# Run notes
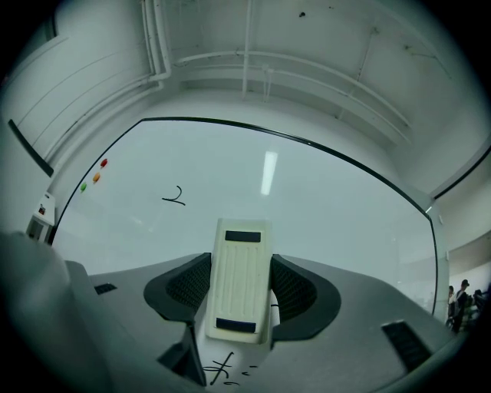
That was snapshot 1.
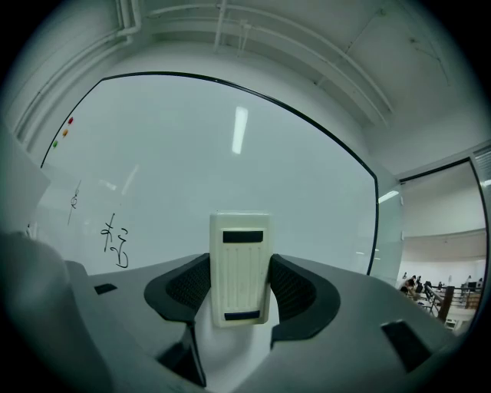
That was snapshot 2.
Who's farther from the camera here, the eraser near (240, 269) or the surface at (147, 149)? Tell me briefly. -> My answer is the surface at (147, 149).
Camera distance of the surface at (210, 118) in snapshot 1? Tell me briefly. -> The camera is 0.279 metres from the surface at (210, 118) in snapshot 1.
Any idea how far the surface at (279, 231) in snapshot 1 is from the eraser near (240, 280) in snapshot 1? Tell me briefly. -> About 0.072 metres apart.
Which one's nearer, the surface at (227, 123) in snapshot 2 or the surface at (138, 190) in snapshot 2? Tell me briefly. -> The surface at (138, 190) in snapshot 2, it seems.
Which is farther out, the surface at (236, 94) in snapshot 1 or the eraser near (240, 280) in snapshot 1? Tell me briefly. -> The more distant is the surface at (236, 94) in snapshot 1.
